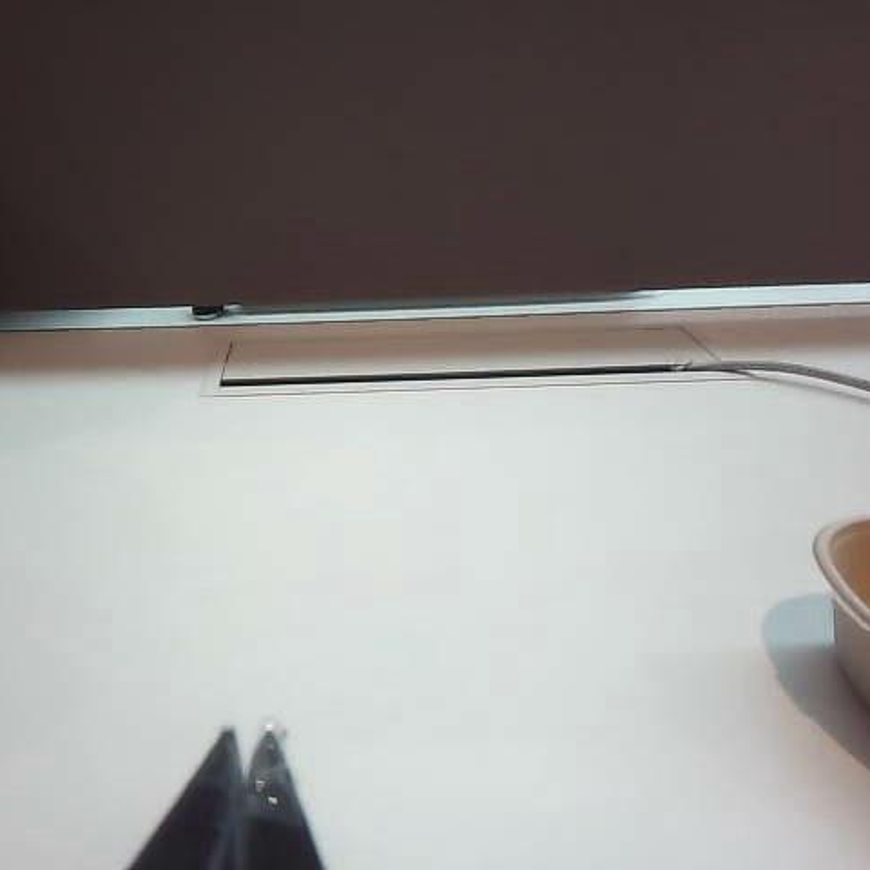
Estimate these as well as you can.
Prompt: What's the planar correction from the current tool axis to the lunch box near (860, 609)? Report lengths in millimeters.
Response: The sideways and vertical offset from the gripper's axis to the lunch box near (860, 609) is 189 mm right and 110 mm down.

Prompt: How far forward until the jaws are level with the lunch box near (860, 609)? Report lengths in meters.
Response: Around 0.157 m to go.

